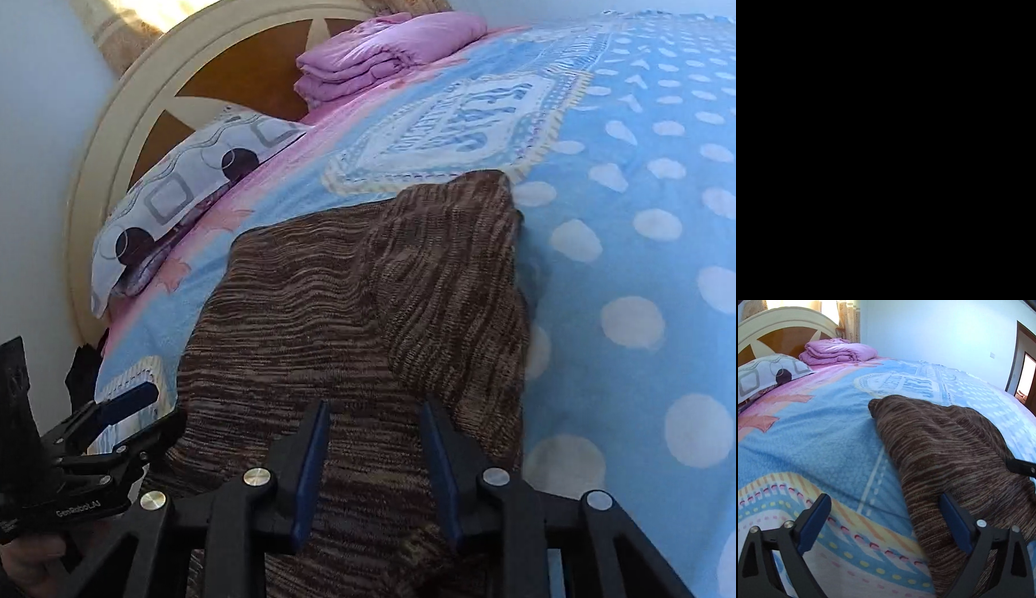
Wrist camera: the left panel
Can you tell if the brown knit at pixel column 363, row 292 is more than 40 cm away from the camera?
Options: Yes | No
No

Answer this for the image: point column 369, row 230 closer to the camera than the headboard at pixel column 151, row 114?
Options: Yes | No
Yes

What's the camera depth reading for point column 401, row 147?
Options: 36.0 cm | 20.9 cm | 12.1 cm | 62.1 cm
36.0 cm

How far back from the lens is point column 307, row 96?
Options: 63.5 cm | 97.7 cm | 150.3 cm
97.7 cm

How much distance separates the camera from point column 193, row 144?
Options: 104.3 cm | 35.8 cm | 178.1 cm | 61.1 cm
61.1 cm

